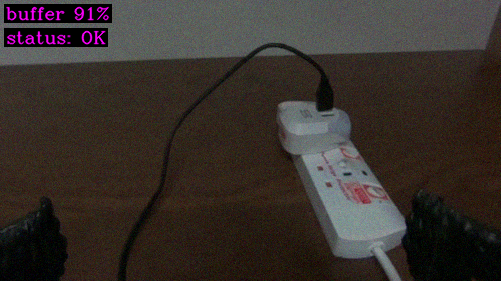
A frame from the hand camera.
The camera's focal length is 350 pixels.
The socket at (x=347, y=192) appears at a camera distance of 30 cm.
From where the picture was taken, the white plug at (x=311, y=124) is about 33 cm away.
